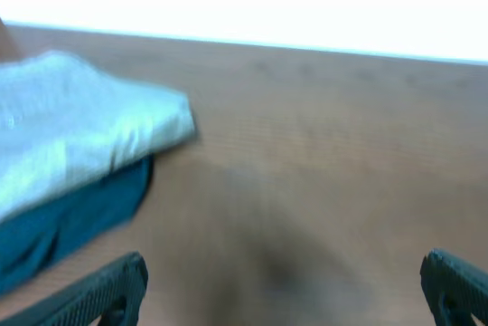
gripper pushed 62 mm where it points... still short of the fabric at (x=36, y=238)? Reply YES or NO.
YES

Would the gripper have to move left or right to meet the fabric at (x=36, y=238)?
left

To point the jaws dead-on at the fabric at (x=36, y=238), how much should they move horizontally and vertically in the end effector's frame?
left by 217 mm and down by 98 mm

